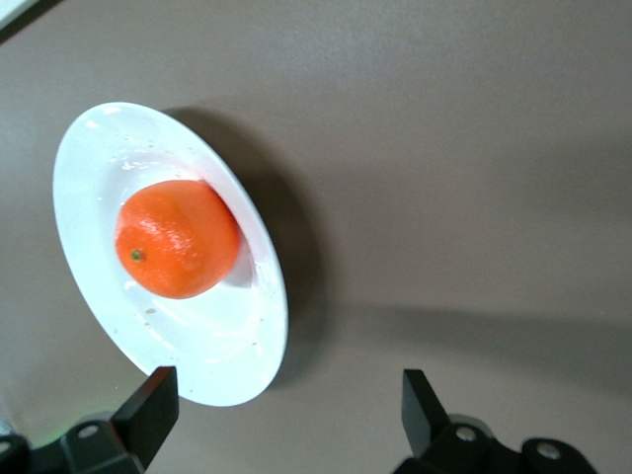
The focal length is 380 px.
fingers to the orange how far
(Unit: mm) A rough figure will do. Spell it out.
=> one hundred seven millimetres
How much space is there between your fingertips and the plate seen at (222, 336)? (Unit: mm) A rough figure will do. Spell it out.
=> one hundred forty-six millimetres
